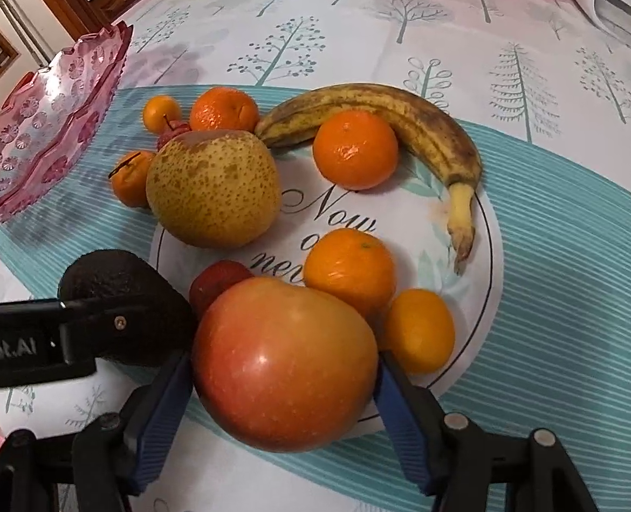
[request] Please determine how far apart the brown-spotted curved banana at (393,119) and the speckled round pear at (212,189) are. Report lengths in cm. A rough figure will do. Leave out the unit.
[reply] 11
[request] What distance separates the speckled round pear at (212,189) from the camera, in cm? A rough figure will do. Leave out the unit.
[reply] 14
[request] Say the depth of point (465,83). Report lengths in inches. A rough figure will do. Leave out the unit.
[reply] 8
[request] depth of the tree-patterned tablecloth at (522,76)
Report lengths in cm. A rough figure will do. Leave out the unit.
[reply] 21
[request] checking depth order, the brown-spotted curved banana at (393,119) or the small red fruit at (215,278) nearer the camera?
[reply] small red fruit
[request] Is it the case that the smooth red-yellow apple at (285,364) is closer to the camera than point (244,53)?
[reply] Yes.
